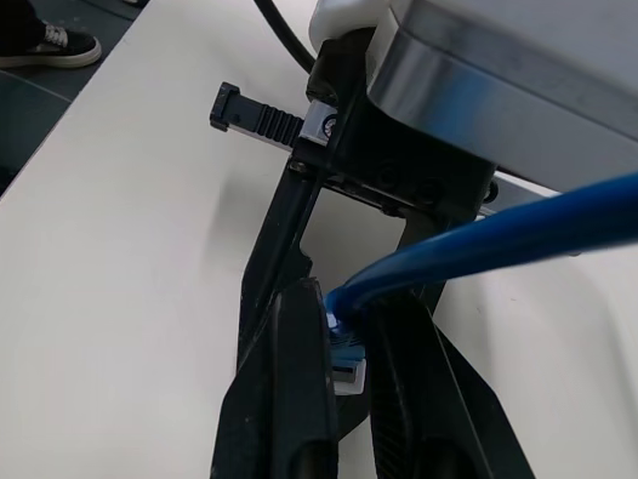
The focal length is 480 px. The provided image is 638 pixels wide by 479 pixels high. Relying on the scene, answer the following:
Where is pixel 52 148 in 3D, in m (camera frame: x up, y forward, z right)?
(0.037, 0.188, -0.108)

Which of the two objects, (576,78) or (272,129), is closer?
(576,78)

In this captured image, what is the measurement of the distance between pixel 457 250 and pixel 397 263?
1.1 centimetres

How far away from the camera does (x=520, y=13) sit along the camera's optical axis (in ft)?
0.21

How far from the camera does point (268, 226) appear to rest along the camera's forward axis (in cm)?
12.1

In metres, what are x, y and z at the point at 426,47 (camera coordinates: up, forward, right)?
(0.026, 0.067, 0.015)

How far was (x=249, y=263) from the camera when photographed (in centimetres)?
12.1

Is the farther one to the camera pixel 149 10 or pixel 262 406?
pixel 149 10

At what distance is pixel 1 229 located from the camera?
16.5 cm

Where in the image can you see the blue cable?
(514, 231)

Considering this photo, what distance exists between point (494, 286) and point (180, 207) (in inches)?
5.40

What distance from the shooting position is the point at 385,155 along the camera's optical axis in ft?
0.38

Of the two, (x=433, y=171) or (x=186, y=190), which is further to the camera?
(x=186, y=190)

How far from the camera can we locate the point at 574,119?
0.07 metres

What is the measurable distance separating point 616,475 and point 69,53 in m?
1.14

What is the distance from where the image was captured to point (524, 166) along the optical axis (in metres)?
0.08

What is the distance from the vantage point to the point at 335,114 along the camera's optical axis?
0.12 metres
